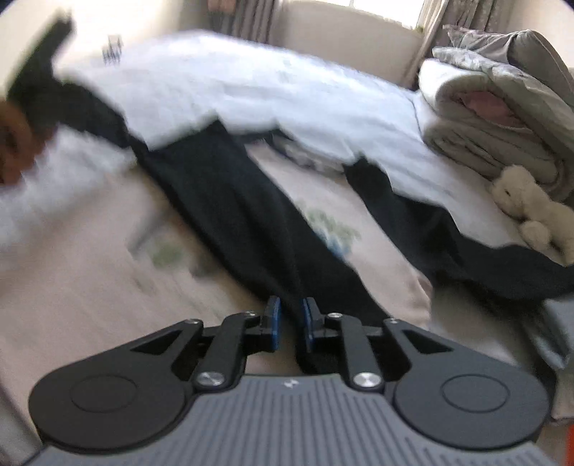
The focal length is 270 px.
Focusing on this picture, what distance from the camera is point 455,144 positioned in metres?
0.541

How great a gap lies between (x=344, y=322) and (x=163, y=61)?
1011mm

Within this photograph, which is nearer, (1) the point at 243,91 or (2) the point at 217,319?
(2) the point at 217,319

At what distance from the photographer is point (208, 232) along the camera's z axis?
0.711ft

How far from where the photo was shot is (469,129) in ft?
1.668

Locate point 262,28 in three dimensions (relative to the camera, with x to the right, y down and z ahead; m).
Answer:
(-0.248, -1.934, 1.901)

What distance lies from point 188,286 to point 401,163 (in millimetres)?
412

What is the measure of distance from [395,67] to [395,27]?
38.9cm

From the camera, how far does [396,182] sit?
38.3cm

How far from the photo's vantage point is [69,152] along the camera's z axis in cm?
28.0

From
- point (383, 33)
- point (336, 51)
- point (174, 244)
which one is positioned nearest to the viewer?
point (174, 244)

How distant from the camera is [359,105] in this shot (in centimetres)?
66.0

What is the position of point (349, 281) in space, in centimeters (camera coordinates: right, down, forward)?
(5.0, 3.6, 21.2)

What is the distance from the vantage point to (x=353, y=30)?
5.767 ft

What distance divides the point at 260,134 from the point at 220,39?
1.414m

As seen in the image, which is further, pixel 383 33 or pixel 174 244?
pixel 383 33

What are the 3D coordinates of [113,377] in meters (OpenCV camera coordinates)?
(-0.043, 0.035, 0.049)

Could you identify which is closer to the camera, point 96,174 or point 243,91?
point 96,174

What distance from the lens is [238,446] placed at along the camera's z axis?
36mm

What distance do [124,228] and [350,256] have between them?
8.57 inches

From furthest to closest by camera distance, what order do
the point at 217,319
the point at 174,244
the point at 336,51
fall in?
the point at 336,51, the point at 174,244, the point at 217,319

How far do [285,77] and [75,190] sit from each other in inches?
27.58

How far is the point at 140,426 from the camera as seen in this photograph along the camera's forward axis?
36mm
